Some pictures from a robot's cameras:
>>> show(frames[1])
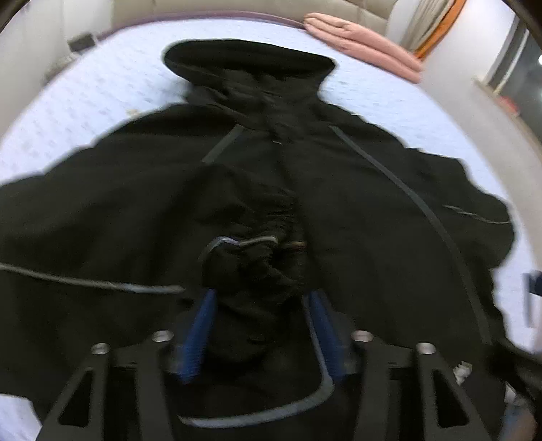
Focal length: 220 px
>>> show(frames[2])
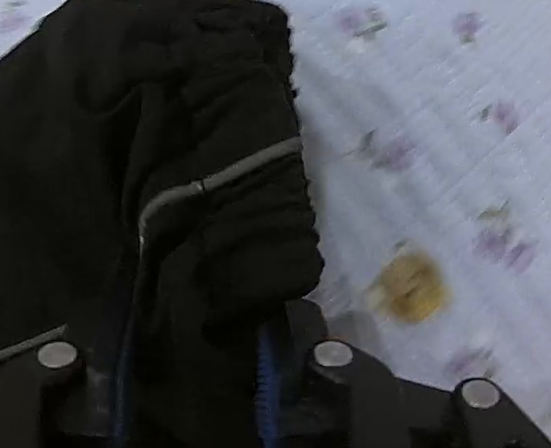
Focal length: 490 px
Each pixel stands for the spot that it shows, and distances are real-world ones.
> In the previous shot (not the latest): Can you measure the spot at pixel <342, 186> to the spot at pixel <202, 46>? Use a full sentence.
The estimated distance from the spot at pixel <202, 46> to the spot at pixel <342, 186> is 294 mm.
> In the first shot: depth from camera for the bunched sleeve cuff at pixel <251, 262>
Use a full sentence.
Judging by eye, the bunched sleeve cuff at pixel <251, 262> is 133 mm from the camera.
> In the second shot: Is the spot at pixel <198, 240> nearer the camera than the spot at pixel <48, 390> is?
no
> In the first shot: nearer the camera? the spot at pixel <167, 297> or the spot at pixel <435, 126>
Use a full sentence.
Checking the spot at pixel <167, 297> against the spot at pixel <435, 126>, the one with less depth is the spot at pixel <167, 297>.
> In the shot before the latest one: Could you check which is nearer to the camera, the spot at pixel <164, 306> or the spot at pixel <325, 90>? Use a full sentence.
Of the spot at pixel <164, 306> and the spot at pixel <325, 90>, the one in front from the camera's view is the spot at pixel <164, 306>.
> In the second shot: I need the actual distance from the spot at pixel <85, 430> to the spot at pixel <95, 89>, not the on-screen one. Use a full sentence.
A string stretched from the spot at pixel <85, 430> to the spot at pixel <95, 89> would measure 86 mm.
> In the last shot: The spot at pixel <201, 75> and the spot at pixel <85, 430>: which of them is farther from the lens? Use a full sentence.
Checking the spot at pixel <201, 75> against the spot at pixel <85, 430>, the farther from the camera turns out to be the spot at pixel <201, 75>.
